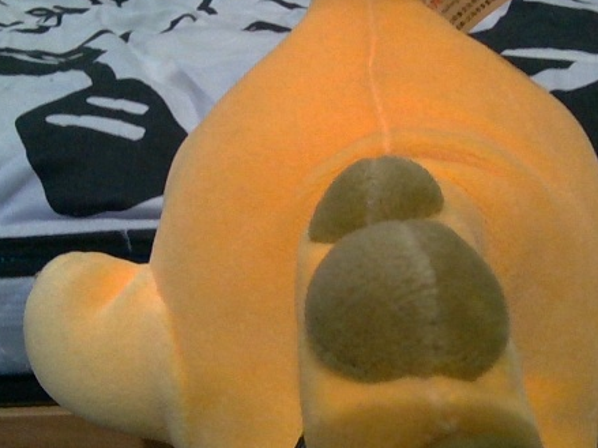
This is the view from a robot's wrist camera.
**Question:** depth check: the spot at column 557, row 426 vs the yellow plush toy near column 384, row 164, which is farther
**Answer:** the spot at column 557, row 426

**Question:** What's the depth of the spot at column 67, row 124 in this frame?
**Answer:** 9.8 in

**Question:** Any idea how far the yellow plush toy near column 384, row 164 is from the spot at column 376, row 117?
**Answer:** 1.8 in

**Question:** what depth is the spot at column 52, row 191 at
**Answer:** 9.1 in

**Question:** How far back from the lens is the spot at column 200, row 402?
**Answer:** 4.4 in

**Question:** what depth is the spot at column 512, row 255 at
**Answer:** 4.1 in

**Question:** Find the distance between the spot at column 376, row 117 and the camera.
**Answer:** 4.6 in

